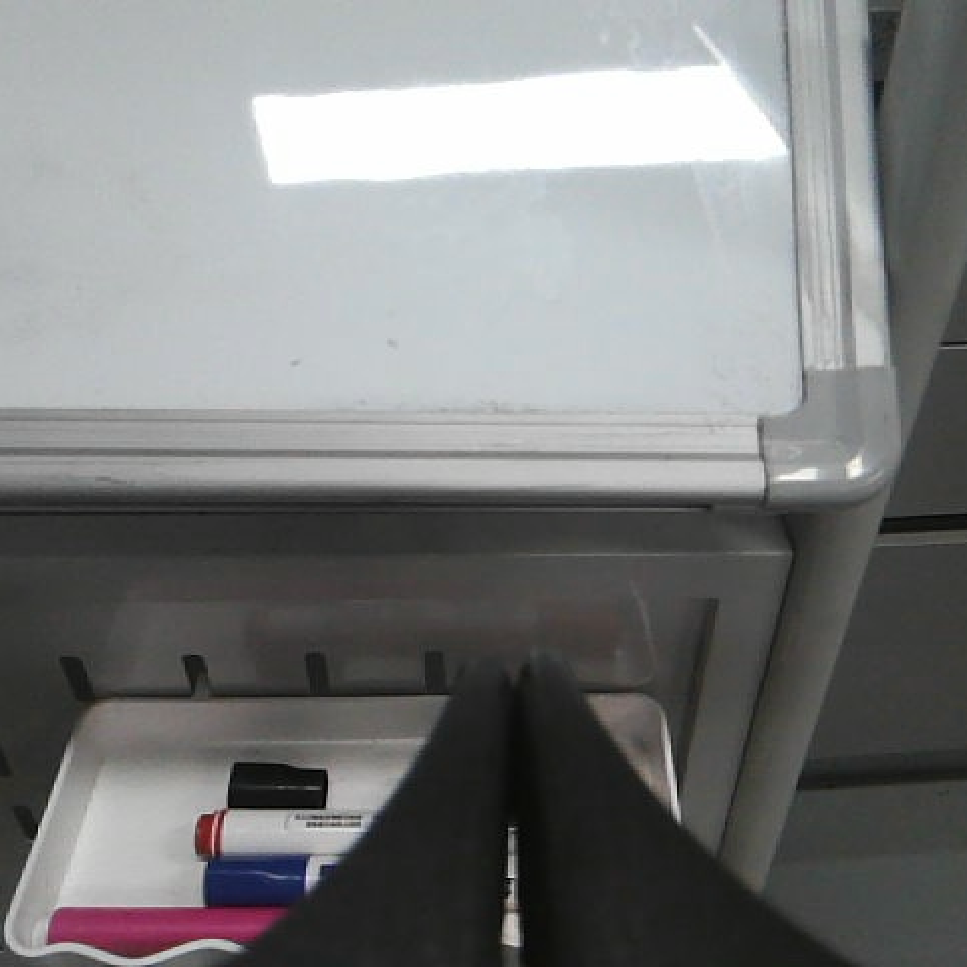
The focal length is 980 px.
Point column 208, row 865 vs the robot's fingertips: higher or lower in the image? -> Lower.
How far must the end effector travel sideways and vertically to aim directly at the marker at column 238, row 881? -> Left 87 mm, down 160 mm.
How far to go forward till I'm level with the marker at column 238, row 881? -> Roughly 147 mm.
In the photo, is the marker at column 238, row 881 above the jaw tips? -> No.
